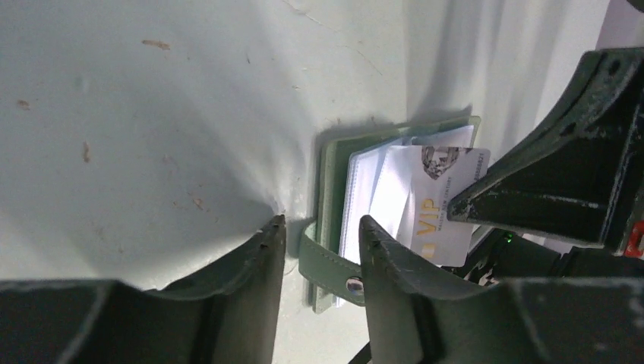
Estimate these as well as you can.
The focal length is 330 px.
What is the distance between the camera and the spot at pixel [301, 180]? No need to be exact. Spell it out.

fifteen centimetres

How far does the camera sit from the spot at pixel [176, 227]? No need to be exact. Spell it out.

twelve centimetres

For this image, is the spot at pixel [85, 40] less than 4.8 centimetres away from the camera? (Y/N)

N

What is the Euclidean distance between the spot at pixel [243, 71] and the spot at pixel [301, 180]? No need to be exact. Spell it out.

six centimetres

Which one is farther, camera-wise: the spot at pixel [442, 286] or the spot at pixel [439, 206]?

the spot at pixel [439, 206]

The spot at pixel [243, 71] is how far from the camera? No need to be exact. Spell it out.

twelve centimetres

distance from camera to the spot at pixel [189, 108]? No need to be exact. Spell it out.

eleven centimetres

